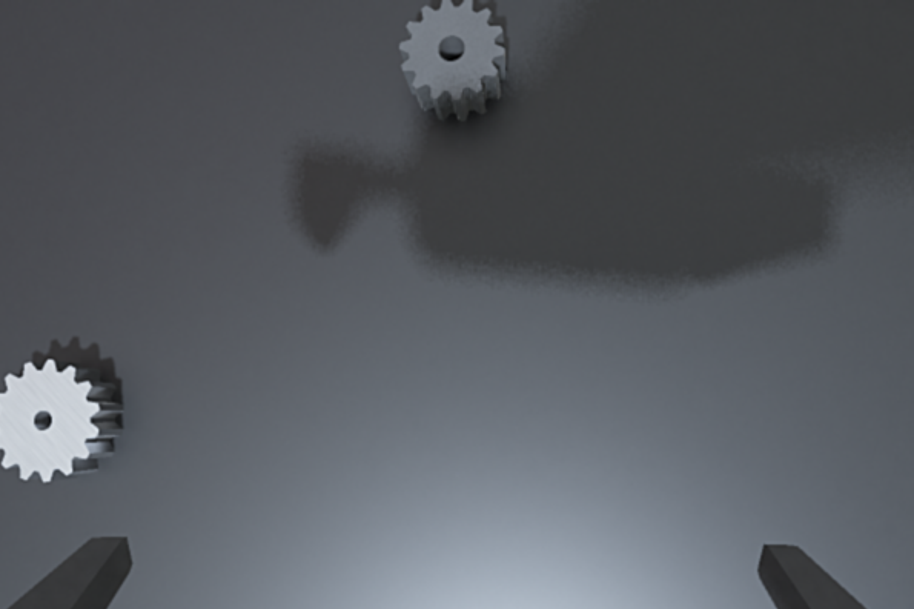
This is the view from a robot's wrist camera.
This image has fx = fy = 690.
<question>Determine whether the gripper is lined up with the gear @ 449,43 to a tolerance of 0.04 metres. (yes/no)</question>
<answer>no</answer>
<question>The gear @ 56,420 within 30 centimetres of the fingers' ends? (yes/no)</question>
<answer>yes</answer>
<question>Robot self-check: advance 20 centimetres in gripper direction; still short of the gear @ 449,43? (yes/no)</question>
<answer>no</answer>
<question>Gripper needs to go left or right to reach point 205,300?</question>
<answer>left</answer>
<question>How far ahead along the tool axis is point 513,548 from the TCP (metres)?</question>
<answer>0.084 metres</answer>
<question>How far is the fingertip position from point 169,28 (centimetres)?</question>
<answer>22.7 centimetres</answer>
